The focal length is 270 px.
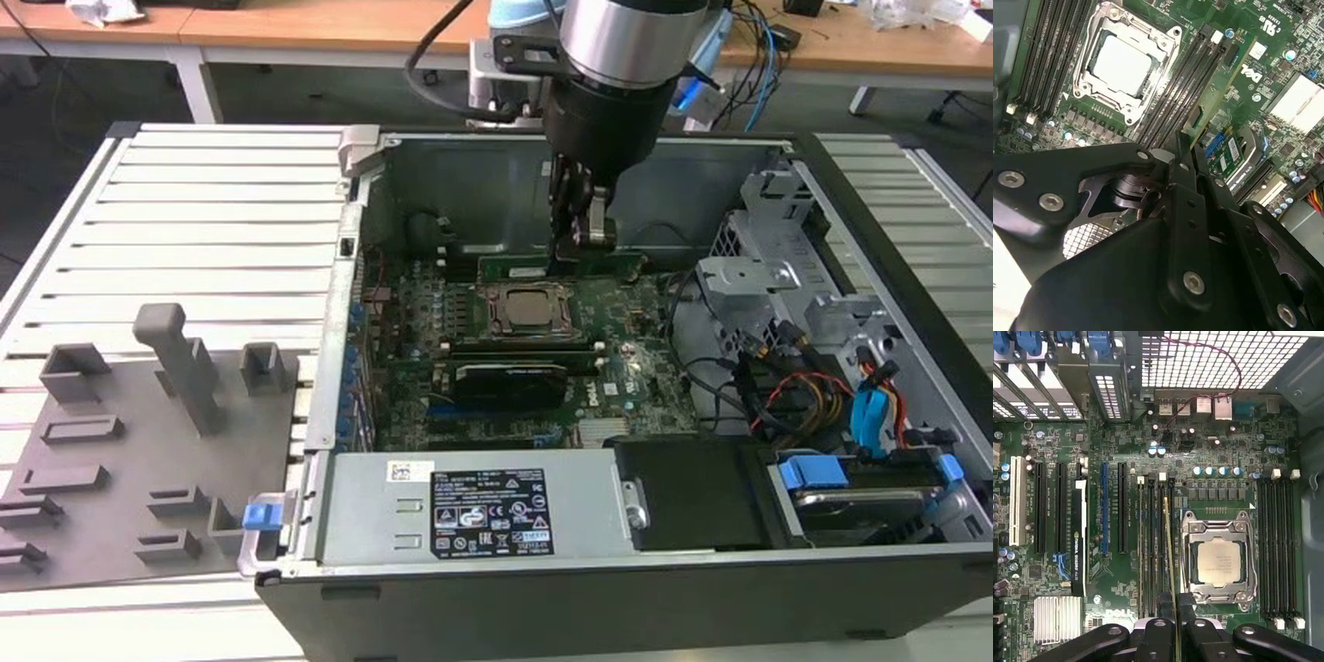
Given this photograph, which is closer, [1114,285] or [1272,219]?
[1114,285]

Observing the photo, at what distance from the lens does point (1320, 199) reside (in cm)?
26.7

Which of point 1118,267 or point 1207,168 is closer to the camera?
point 1118,267

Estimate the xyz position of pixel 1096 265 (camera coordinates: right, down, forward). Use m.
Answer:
(-0.015, 0.024, 0.066)

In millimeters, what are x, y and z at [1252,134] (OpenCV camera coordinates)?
(77, -26, 223)

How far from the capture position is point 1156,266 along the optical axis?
7.4 centimetres

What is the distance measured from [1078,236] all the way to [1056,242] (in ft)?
0.776

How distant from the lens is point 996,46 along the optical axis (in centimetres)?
22.6

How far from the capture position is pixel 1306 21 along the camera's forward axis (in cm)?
21.4

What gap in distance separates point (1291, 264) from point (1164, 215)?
0.052 m

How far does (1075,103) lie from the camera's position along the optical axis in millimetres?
273

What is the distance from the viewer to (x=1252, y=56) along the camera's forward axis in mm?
233

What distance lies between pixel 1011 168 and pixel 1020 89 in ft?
0.736

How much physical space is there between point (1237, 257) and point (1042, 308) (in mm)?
58

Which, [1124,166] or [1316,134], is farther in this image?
[1316,134]

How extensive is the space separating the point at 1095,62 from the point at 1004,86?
0.322ft

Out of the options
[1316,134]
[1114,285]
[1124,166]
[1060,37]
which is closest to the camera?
[1114,285]

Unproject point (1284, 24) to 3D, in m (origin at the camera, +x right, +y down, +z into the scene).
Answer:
(0.103, -0.115, 0.217)

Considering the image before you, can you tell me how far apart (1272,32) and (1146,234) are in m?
0.214

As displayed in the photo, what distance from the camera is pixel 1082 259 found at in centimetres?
6.7

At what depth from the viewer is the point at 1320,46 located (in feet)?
0.731

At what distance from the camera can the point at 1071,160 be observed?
3.62 inches

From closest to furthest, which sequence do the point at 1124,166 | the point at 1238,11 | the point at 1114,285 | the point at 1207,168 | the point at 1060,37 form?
the point at 1114,285
the point at 1124,166
the point at 1207,168
the point at 1238,11
the point at 1060,37
